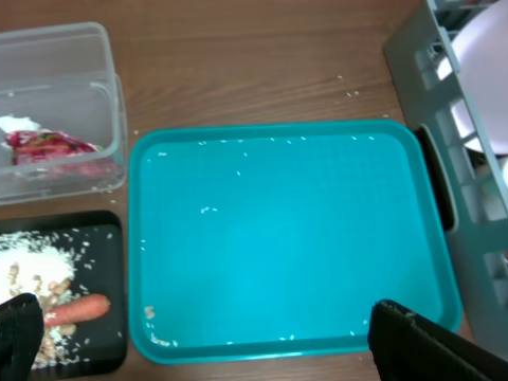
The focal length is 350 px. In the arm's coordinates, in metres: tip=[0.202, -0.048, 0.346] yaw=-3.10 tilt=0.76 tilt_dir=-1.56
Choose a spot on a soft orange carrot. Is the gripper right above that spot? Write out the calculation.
Soft orange carrot: pixel (90, 307)
Going straight down, the gripper lands at: (196, 302)
Gap right in the picture ≈ -0.126 m
Gap up in the picture ≈ -0.008 m
Picture right, in the arm's axes = (cos(yaw), sin(yaw)) = (cos(-3.10), sin(-3.10)) = (-0.999, -0.042)
Picture up, in the arm's axes = (-sin(yaw), cos(yaw)) = (0.042, -0.999)
Move = gap right * picture right + gap up * picture up = -0.126 * (-0.999, -0.042) + (-0.008) * (0.042, -0.999) = (0.126, 0.013) m
Goal = tip + move = (0.202, -0.048) + (0.126, 0.013) = (0.328, -0.035) m
Length of the move = sqrt(0.126^2 + 0.013^2) = 0.127 m
Lined up (within 0.02 m)? 0.127 >= 0.02, so no
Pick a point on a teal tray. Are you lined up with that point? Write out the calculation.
Teal tray: pixel (285, 227)
Going straight down, the gripper lands at: (196, 302)
Gap right in the picture ≈ 0.116 m
Gap up in the picture ≈ 0.098 m
Picture right, in the arm's axes = (cos(yaw), sin(yaw)) = (cos(-3.10), sin(-3.10)) = (-0.999, -0.042)
Picture up, in the arm's axes = (-sin(yaw), cos(yaw)) = (0.042, -0.999)
Move = gap right * picture right + gap up * picture up = 0.116 * (-0.999, -0.042) + 0.098 * (0.042, -0.999) = (-0.112, -0.103) m
Goal = tip + move = (0.202, -0.048) + (-0.112, -0.103) = (0.090, -0.151) m
Length of the move = sqrt((-0.112)^2 + (-0.103)^2) = 0.152 m
Lined up (within 0.02 m)? 0.152 >= 0.02, so no
